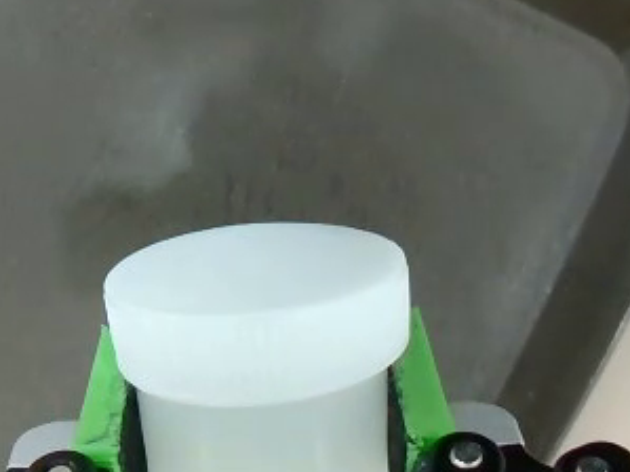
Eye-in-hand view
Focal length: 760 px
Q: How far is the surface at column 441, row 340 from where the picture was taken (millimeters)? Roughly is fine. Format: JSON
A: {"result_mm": 252}
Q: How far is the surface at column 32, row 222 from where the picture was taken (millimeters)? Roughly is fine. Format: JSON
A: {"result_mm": 244}
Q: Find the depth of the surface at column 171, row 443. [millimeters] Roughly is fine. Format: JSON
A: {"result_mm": 123}
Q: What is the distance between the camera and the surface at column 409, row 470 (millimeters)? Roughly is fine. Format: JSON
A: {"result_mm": 118}
